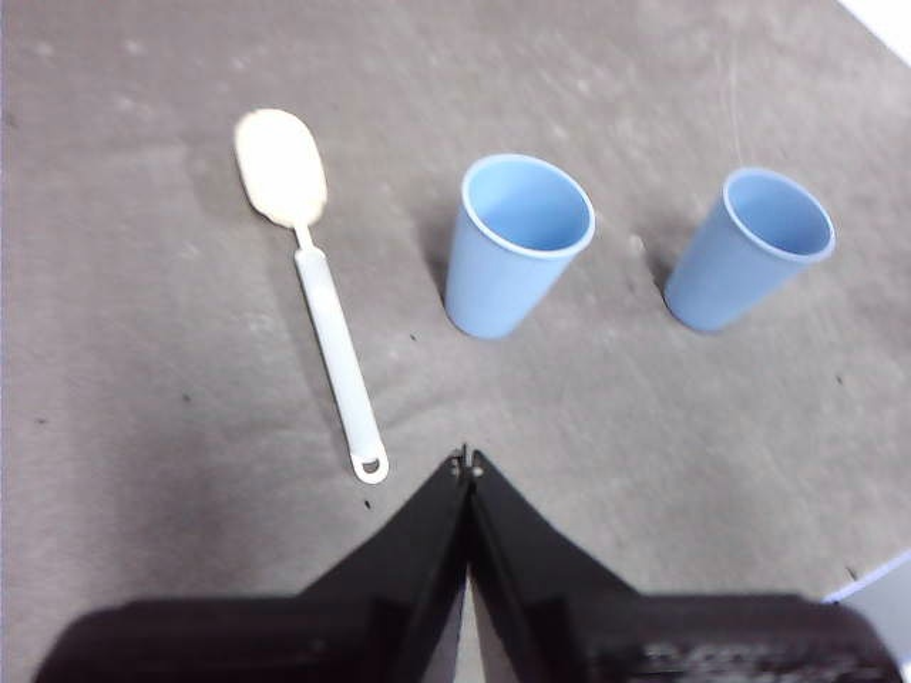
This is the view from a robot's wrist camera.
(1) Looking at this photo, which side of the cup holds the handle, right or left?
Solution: Left
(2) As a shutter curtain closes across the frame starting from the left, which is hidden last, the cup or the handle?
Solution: The cup
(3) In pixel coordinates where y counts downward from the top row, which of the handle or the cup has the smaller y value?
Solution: The cup
